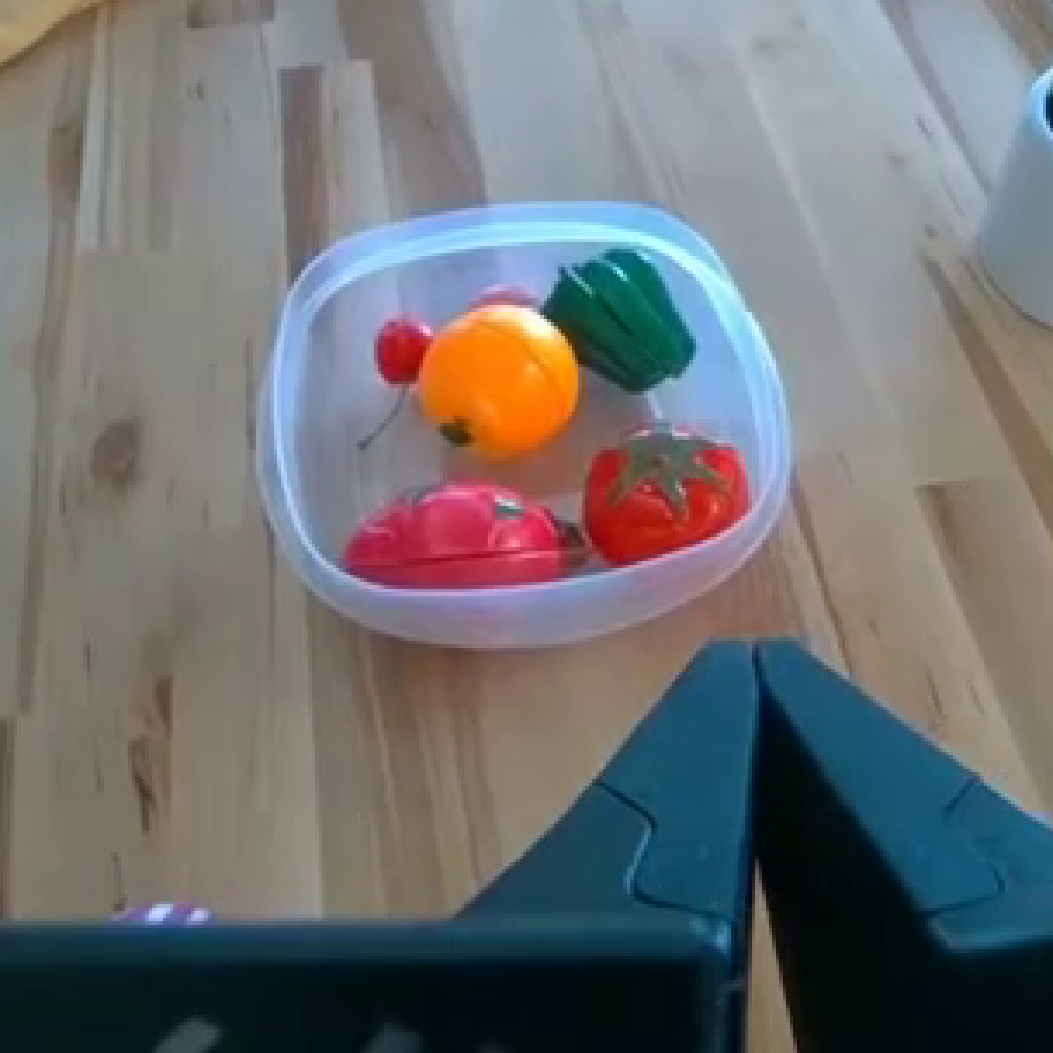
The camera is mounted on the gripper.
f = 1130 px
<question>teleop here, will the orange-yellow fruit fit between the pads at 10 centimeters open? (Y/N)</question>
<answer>Y</answer>
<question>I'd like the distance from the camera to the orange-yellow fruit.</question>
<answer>The distance from the camera to the orange-yellow fruit is 39.7 centimeters.</answer>
